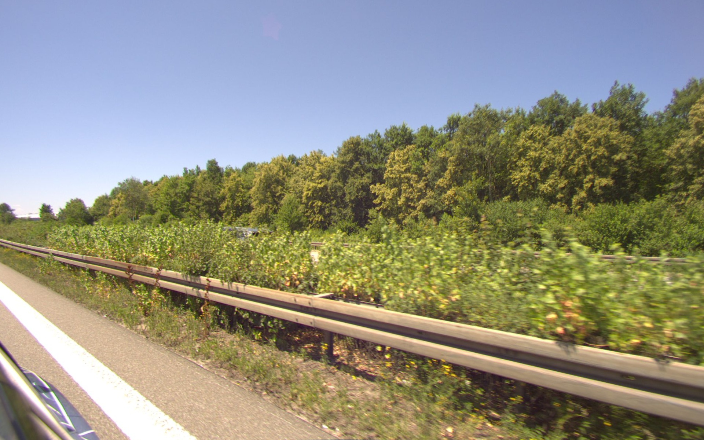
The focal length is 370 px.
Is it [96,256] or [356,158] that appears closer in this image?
[96,256]

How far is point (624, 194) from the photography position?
3344 cm

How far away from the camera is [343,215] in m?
49.4

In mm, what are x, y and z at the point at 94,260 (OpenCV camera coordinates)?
(-5728, 916, 8296)

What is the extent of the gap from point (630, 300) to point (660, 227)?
22.7 metres

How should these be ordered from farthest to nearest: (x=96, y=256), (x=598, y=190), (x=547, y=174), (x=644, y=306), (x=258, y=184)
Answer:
(x=258, y=184) → (x=547, y=174) → (x=598, y=190) → (x=96, y=256) → (x=644, y=306)

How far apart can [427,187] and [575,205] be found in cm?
1534

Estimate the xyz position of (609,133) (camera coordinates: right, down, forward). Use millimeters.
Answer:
(22281, -7027, 31036)

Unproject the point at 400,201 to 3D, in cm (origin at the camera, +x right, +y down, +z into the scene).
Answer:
(673, -207, 4522)

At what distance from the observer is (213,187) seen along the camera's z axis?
7893cm

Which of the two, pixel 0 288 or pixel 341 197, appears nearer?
pixel 0 288

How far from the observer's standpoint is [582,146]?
1282 inches

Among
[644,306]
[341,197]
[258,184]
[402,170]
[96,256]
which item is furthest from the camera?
[258,184]

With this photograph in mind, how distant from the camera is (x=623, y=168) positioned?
32.6 metres

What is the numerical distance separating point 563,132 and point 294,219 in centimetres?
3039

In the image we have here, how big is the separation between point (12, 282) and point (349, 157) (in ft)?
141

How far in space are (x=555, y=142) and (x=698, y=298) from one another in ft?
122

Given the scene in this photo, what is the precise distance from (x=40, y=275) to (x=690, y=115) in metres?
43.8

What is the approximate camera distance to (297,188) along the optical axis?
53.6 meters

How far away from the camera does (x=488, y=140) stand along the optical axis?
3601 cm

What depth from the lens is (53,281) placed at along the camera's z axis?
939 centimetres

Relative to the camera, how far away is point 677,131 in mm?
33324

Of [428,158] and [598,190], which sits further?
[428,158]
